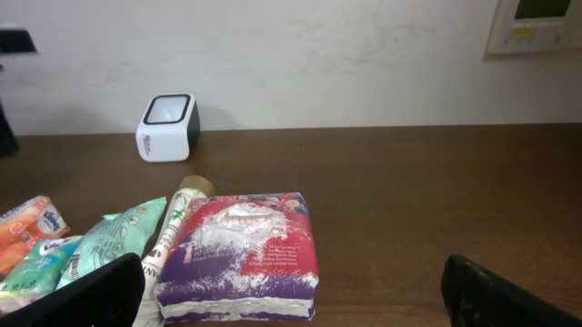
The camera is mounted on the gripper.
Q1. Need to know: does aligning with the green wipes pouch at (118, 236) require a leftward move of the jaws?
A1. yes

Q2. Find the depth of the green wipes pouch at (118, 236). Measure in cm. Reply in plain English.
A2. Looks like 29.4 cm.

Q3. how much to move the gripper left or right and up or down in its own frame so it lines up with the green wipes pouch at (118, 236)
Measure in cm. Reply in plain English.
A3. It's 17.1 cm to the left and 11.9 cm down in the gripper's frame.

